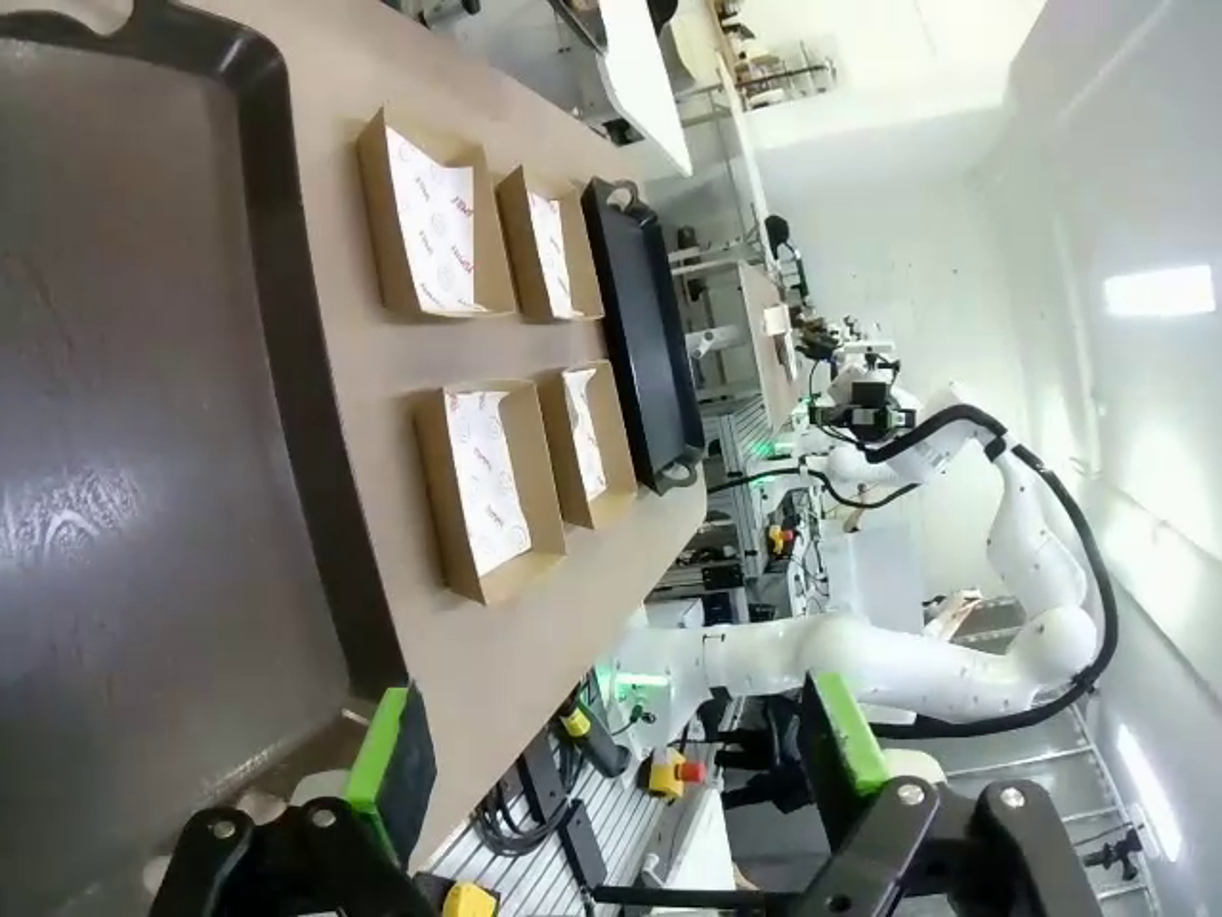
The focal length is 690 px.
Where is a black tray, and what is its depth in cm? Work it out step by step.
Position in the image: (663, 363)
Edge pixels: (614, 184), (674, 484)
Span in the image = √((674 - 614)² + (484 - 184)²) = 306 px
Real span ≈ 41.1 cm
Distance from the camera = focal length · real span / span in the image = 690 · 41.1 / 306 = 92.7 cm
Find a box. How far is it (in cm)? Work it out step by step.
Position in the image: (499, 583)
Edge pixels: (471, 384), (512, 594)
Span in the image = √((512 - 471)² + (594 - 384)²) = 214 px
Real span ≈ 15.2 cm
Distance from the camera = focal length · real span / span in the image = 690 · 15.2 / 214 = 49.0 cm
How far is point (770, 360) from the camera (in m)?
2.464
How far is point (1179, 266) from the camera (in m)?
2.144
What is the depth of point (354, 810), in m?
0.093
